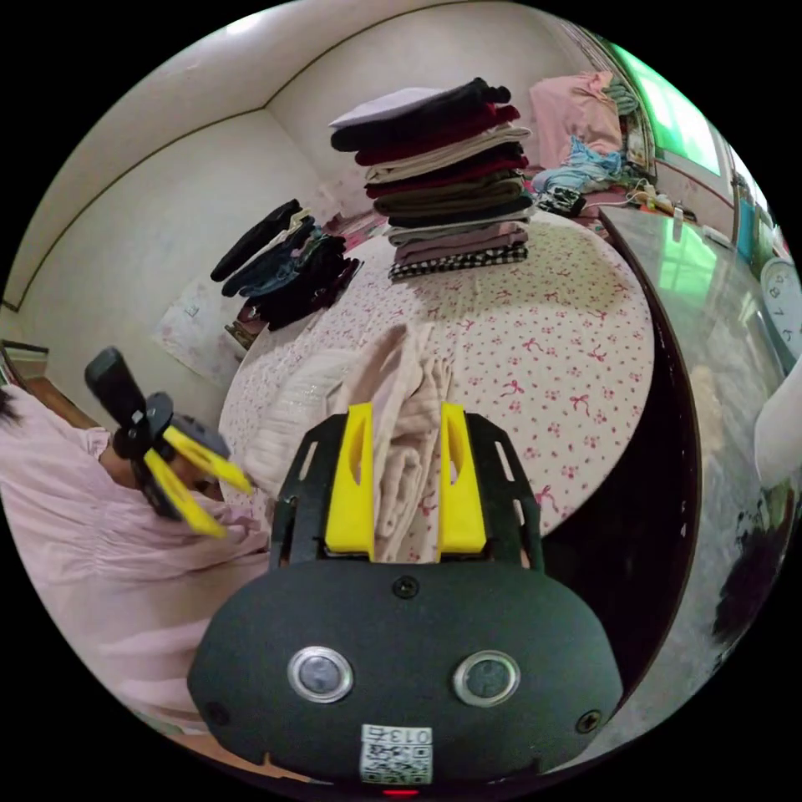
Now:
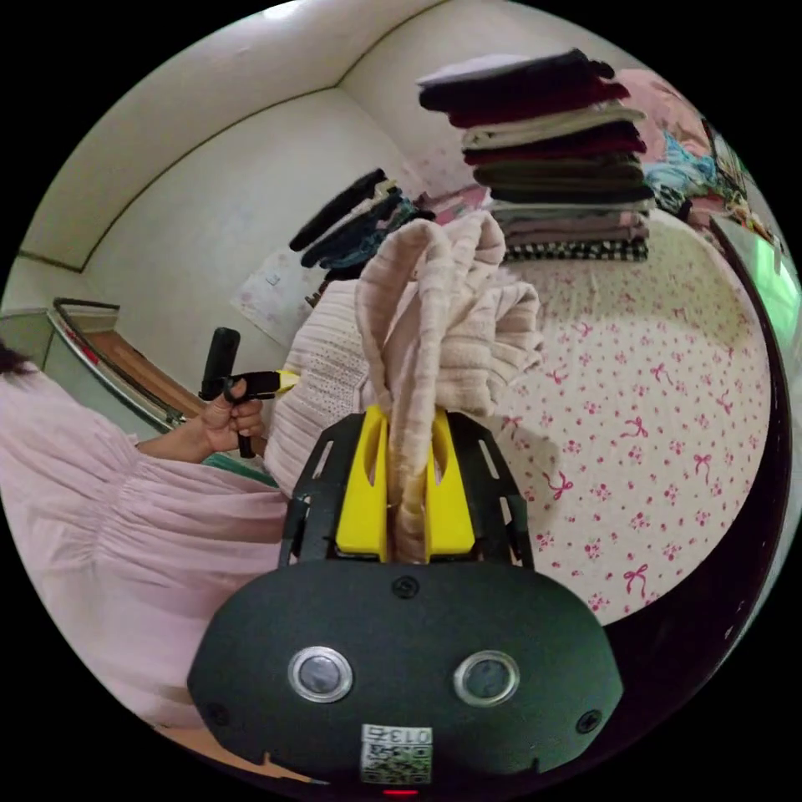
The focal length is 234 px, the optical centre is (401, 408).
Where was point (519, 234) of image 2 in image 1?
[415, 253]
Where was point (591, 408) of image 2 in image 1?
[474, 381]
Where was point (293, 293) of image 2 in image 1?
[213, 323]
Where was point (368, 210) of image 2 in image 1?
[284, 240]
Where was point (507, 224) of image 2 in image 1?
[404, 245]
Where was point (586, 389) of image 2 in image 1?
[469, 368]
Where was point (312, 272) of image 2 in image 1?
[231, 301]
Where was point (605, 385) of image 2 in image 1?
[484, 363]
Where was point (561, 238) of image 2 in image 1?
[451, 252]
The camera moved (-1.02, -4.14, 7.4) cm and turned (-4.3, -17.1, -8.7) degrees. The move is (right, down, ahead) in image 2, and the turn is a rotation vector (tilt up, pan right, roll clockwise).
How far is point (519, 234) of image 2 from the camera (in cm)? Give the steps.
In image 1: (415, 253)
Lens distortion: too large to triangulate
Estimated depth: about 41.1 cm
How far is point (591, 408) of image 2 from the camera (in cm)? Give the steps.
In image 1: (474, 381)
Lens distortion: too large to triangulate
Estimated depth: about 23.3 cm
